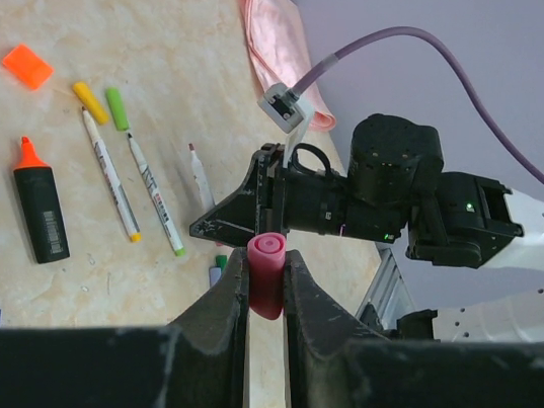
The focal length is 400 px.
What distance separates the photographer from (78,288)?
31.5 cm

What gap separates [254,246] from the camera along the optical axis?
124 mm

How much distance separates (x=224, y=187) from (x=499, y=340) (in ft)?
1.338

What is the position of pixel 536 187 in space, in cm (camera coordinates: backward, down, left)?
(-74.9, -3.1, -50.1)

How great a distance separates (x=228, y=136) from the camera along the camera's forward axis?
54.0 cm

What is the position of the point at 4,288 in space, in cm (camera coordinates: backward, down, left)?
(-27.3, 5.9, 18.8)

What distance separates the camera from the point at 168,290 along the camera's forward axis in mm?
387

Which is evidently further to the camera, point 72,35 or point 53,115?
point 72,35

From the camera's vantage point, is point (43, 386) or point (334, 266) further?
point (334, 266)

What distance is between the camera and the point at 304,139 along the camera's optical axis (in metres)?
0.727

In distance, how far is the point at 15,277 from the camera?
0.280m

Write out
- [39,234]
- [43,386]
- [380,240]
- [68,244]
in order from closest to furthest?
1. [43,386]
2. [39,234]
3. [68,244]
4. [380,240]

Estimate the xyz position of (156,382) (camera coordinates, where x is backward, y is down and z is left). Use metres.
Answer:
(-0.035, 0.016, 0.010)

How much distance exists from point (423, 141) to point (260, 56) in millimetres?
430

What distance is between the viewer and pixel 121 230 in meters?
0.363

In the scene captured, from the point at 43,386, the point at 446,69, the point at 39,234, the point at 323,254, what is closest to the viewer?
the point at 43,386

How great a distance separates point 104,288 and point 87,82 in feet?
0.645

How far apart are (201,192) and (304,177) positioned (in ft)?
0.484

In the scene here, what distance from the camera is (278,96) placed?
34.7 cm

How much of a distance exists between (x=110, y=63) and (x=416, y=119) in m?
0.607

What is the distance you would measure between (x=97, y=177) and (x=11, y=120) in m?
0.080

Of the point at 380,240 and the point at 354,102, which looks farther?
the point at 354,102

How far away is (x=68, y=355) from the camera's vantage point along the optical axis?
33mm
